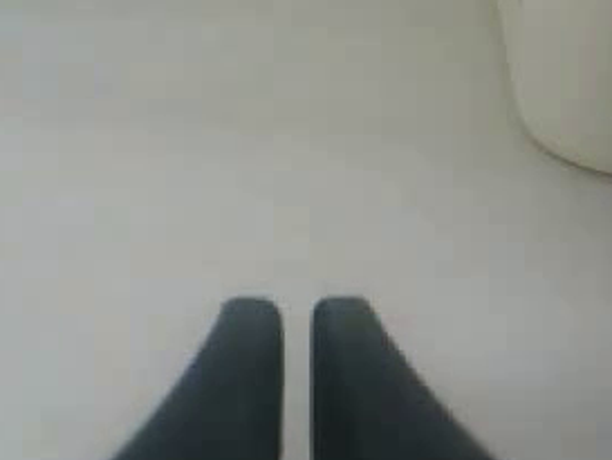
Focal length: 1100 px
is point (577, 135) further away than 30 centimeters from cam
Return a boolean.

True

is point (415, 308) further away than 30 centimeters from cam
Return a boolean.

True

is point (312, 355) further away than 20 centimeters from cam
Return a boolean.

False

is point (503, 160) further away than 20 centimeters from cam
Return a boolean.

True

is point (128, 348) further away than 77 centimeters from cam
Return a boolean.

False

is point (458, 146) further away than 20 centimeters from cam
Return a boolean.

True

